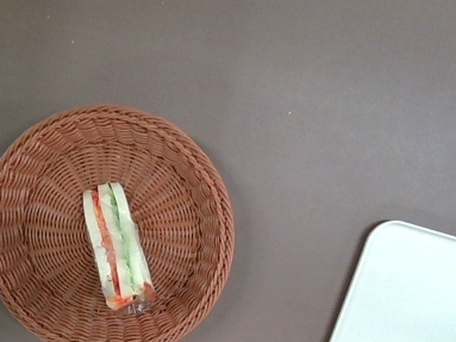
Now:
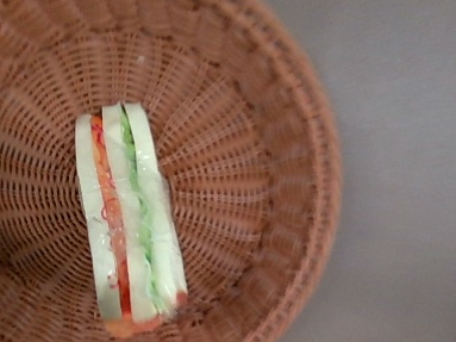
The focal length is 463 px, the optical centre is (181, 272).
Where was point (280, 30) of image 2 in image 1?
[191, 141]
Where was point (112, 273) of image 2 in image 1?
[109, 274]
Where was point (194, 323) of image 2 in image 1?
[161, 311]
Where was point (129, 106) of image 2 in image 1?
[112, 184]
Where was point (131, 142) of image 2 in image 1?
[115, 204]
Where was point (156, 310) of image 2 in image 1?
[134, 292]
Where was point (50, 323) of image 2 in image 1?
[70, 317]
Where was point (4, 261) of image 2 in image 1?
[39, 280]
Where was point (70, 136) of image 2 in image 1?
[79, 202]
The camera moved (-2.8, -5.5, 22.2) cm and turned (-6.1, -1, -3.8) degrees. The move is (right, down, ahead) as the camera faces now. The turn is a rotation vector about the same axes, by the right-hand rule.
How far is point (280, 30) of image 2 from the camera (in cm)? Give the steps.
In image 1: (191, 141)
Lens distortion: small
Without the rotation = (191, 141) rotated by (6.1, 1, 3.8) degrees = (210, 87)
Shift in x = 210 - 280 = -70 px
Pixels from centre = 210 - 181 = 29 px
Depth = (focal length × move right - pixels from centre × move ahead) / shift = (463 × (-2.8) - 29 × 22.2) / (-70) = (-1296.4 - 643.8) / (-70) = -1940.2 / (-70) = 27.7 cm
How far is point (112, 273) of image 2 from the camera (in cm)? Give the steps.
In image 1: (109, 274)
Lens distortion: small
Without the rotation = (109, 274) rotated by (6.1, 1, 3.8) degrees = (119, 220)
Shift in y = 220 - 273 = -53 px
Pixels from centre = 220 - 272 = -52 px
Depth = (focal length × move down - pixels from centre × move ahead) / shift = (463 × (-5.5) - (-52) × 22.2) / (-53) = (-2546.5 - (-1154.4)) / (-53) = -1392.1 / (-53) = 26.3 cm
